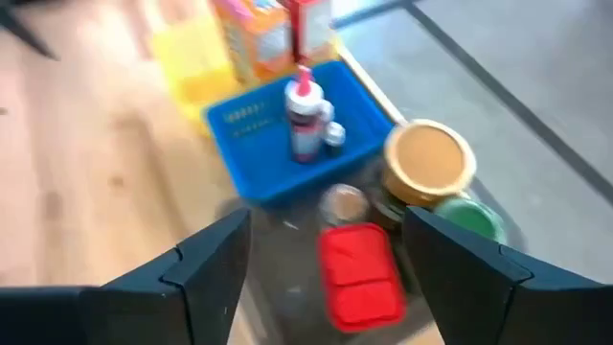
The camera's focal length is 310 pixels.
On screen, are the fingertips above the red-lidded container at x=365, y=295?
yes

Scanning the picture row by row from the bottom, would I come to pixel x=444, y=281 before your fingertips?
yes

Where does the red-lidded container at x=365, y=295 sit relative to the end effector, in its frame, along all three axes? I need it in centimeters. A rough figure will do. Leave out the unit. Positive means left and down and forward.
[-3, 9, 6]

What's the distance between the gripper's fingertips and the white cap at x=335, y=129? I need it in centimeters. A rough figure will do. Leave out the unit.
21

